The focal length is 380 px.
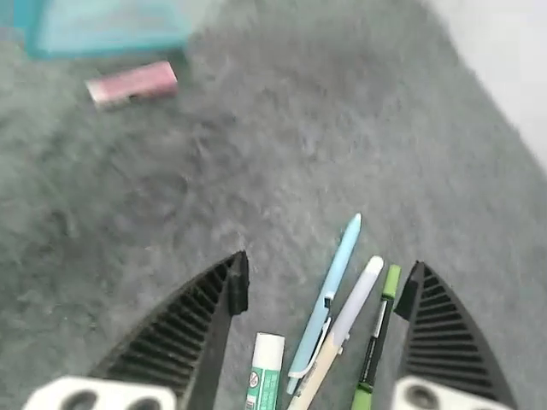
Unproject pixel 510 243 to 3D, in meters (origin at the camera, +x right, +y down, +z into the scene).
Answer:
(0.216, 0.036, 0.364)

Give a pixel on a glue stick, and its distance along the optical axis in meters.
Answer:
(261, 368), 0.262 meters

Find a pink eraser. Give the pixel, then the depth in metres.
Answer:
(133, 84), 0.284 metres

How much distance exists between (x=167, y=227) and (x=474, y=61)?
1.185ft

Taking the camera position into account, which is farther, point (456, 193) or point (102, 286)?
point (456, 193)

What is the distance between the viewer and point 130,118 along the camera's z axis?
286 millimetres

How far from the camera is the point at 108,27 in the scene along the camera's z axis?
30.3cm

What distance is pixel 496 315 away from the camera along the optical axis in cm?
33.6

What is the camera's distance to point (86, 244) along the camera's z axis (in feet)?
0.837

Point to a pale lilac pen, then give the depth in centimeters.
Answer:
(349, 320), 29.0 centimeters

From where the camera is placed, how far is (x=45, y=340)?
0.771 ft

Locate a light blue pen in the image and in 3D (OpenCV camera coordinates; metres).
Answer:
(330, 299), at (0.037, 0.071, 0.291)

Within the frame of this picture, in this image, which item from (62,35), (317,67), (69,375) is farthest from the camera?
(317,67)

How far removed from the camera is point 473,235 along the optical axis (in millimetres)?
352

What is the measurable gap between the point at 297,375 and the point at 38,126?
0.247 metres

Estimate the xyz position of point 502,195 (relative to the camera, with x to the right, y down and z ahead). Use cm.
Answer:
(21.6, -1.0, 37.7)

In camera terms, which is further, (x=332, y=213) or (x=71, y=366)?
(x=332, y=213)

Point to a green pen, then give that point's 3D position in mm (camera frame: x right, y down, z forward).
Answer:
[376,338], at (73, 102, 296)

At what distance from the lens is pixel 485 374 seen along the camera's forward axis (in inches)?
3.12

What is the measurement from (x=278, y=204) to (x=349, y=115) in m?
0.111

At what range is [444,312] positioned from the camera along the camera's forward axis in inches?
3.99

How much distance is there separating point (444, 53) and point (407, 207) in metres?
0.187
